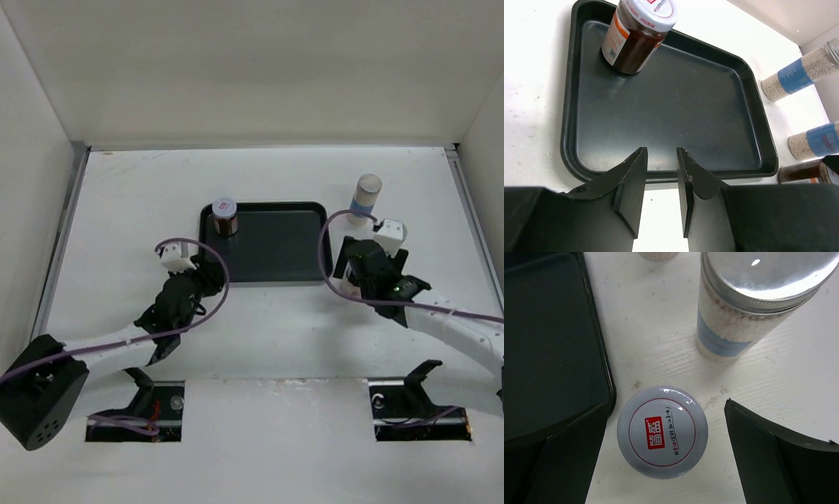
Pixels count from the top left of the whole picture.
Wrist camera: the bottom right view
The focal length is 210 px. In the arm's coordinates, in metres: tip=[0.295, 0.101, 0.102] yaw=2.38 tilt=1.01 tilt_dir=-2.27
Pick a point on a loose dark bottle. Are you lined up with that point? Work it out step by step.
Loose dark bottle: at (663, 432)
Where the gripper would land if lowered straight down: (665, 406)
Gap right in the picture ~ 0.001 m
Gap up in the picture ~ -0.016 m
Picture right, in the arm's axes = (cos(yaw), sin(yaw)) = (cos(2.38), sin(2.38)) = (-0.724, 0.690)
Picture up, in the arm's axes = (-sin(yaw), cos(yaw)) = (-0.690, -0.724)
Move = gap right * picture right + gap up * picture up = 0.001 * (-0.724, 0.690) + (-0.016) * (-0.690, -0.724) = (0.010, 0.012) m
New position = tip + move = (0.295, 0.101) + (0.010, 0.012) = (0.305, 0.113) m
Length of the move = sqrt(0.010**2 + 0.012**2) = 0.016 m
Lined up (within 0.02 m)? 0.016 < 0.02, so yes
